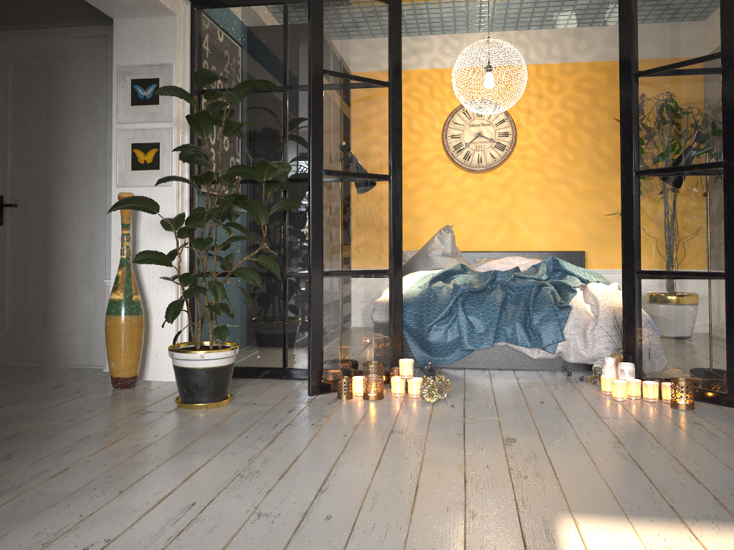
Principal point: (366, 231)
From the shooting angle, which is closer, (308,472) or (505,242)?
(308,472)

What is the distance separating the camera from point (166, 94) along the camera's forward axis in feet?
10.6

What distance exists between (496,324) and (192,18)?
2742mm

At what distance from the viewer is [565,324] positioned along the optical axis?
13.1 ft

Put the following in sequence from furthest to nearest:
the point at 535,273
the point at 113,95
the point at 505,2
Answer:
the point at 505,2, the point at 535,273, the point at 113,95

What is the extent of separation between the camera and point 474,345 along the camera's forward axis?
13.2ft

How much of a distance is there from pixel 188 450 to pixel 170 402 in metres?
0.84

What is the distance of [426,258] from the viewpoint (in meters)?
5.45

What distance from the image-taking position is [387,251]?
12.2ft

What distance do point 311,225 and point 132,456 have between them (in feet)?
4.74

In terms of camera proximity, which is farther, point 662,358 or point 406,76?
point 406,76

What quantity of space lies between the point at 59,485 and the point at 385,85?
2606 millimetres

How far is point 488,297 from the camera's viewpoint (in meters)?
4.21

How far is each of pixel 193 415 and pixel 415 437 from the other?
3.57 ft

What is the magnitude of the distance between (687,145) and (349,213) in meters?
1.82

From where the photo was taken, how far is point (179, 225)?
126 inches

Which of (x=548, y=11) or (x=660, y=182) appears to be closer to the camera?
(x=660, y=182)

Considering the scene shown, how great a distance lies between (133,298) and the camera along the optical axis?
11.8 feet

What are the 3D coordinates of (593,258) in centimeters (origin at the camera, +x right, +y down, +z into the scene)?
(220, 26, 616)

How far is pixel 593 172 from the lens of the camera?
6184 mm

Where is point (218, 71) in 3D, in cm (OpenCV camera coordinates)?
(-93, -100, 399)

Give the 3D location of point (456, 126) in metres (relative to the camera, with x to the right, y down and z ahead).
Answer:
(0.90, -1.06, 6.35)

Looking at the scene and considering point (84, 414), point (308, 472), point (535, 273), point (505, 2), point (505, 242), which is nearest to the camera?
point (308, 472)
